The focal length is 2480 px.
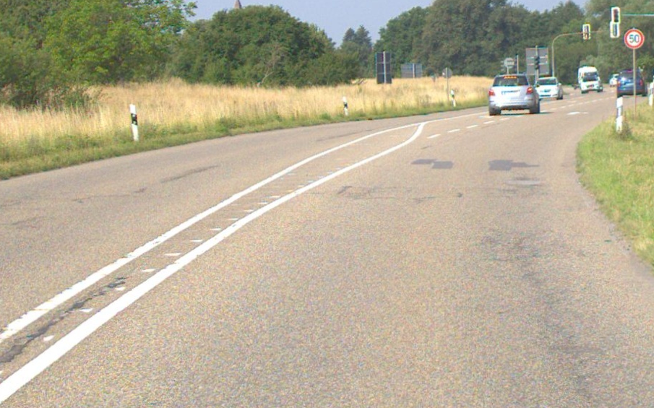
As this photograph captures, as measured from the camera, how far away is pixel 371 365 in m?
13.9

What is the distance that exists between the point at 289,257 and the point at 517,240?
389cm

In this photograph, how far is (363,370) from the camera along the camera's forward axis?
1380 centimetres

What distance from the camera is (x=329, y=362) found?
1411cm

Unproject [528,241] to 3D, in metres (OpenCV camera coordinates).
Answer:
(2.03, 0.38, 24.99)

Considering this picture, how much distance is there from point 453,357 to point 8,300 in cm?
422

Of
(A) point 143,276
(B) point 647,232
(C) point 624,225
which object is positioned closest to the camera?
(A) point 143,276

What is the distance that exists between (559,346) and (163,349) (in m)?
2.48

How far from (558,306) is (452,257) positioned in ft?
13.9

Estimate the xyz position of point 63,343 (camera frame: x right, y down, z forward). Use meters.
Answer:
(-1.55, 0.81, 14.59)

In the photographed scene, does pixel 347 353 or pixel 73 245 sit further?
pixel 73 245

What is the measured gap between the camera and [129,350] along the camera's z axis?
14.4 meters

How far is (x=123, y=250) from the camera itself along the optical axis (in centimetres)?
2255

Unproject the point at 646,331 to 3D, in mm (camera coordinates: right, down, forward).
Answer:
(2090, 828, 16239)

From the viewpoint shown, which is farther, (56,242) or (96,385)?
(56,242)

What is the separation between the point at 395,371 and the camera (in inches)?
536

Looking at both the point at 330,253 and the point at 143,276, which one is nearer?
the point at 143,276

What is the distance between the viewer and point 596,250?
23.9 metres

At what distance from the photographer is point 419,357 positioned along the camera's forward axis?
14.3 m

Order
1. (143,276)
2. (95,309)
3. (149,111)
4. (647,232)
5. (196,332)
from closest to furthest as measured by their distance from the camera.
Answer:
(196,332)
(95,309)
(143,276)
(647,232)
(149,111)

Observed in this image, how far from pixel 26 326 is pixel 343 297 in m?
3.23

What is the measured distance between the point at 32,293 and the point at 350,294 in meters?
2.35

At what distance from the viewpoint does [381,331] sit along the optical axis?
1578cm
